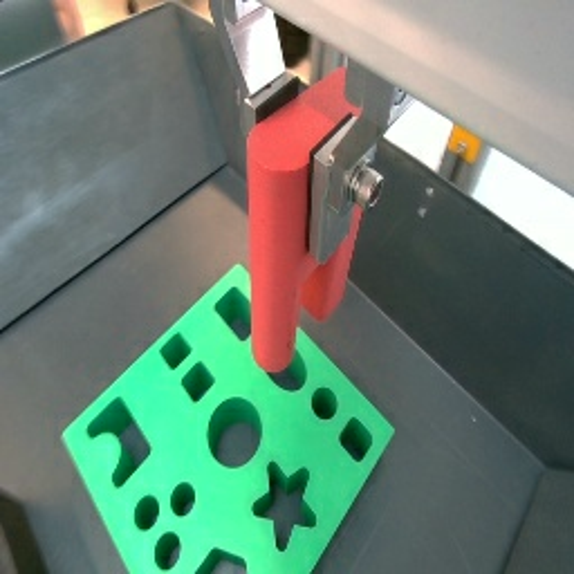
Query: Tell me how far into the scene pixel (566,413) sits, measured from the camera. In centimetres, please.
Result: 34.7 centimetres
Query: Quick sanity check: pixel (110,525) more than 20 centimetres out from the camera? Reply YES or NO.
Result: YES
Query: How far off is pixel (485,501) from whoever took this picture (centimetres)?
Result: 36.1 centimetres
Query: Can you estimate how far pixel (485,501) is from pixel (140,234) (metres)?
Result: 0.512 metres
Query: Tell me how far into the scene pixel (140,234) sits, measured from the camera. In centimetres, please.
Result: 52.9 centimetres
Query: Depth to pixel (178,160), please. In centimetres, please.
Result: 55.8 centimetres
